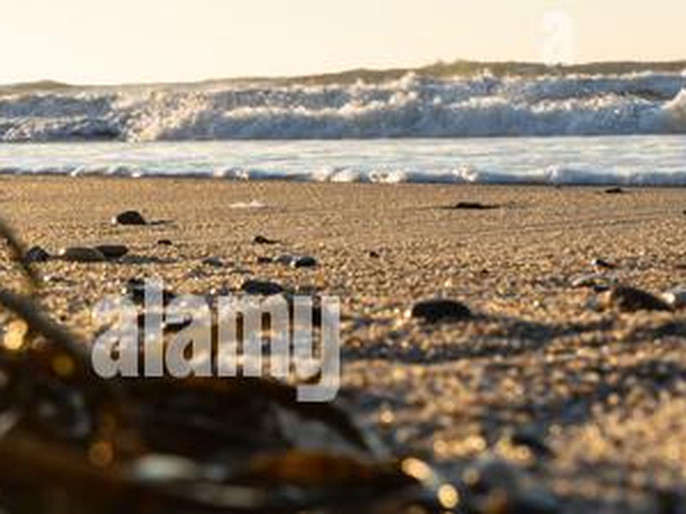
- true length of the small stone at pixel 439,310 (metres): 0.05
